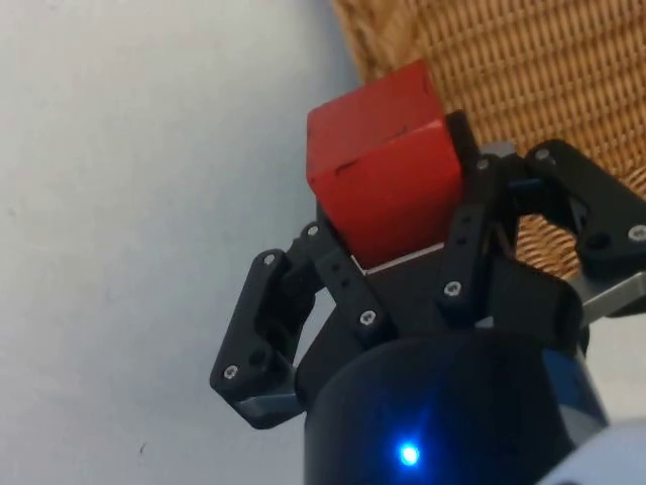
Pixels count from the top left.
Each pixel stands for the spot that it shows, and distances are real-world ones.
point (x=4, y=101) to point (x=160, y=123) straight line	88 mm
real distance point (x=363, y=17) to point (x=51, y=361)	356 mm
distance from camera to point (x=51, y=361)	479 mm
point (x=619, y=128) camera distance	366 mm
